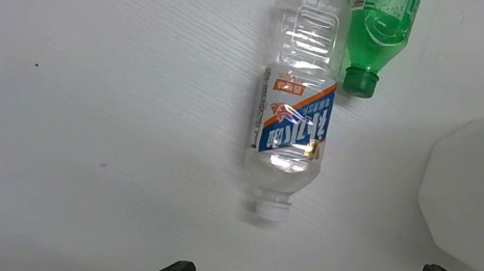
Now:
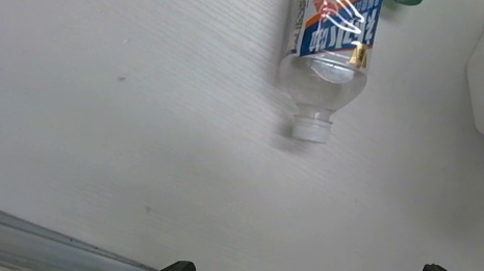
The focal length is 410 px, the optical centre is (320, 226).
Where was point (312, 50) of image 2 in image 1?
[270, 146]
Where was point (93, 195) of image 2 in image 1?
[75, 267]
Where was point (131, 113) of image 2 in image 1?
[112, 195]
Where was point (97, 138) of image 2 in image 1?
[80, 217]
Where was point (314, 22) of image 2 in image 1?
[271, 122]
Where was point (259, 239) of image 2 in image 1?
out of view
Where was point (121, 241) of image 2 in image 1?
out of view
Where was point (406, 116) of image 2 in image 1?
[363, 190]
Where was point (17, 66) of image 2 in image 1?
[11, 158]
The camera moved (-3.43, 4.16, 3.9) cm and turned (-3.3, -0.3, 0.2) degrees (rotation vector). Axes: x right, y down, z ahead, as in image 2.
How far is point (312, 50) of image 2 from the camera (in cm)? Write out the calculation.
Match in image 1: (270, 146)
Lens distortion: small
Corrected for the turn = (270, 146) rotated by (3.3, 0.3, -0.2) degrees = (271, 121)
Disparity in y = 121 - 50 = 71 px
Pixels from centre = 121 - 226 = -105 px
Depth = (focal length × move down - pixels from centre × move ahead) / disparity = (410 × 4.16 - (-105) × 3.9) / 71 = (1705.6 - (-409.5)) / 71 = 2115.1 / 71 = 29.8 cm
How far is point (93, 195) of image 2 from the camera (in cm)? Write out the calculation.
Match in image 1: (75, 267)
Lens distortion: small
Corrected for the turn = (75, 267) rotated by (3.3, 0.3, -0.2) degrees = (79, 244)
Disparity in y = 244 - 195 = 49 px
Pixels from centre = 244 - 226 = 18 px
Depth = (focal length × move down - pixels from centre × move ahead) / disparity = (410 × 4.16 - 18 × 3.9) / 49 = (1705.6 - 70.2) / 49 = 1635.4 / 49 = 33.4 cm
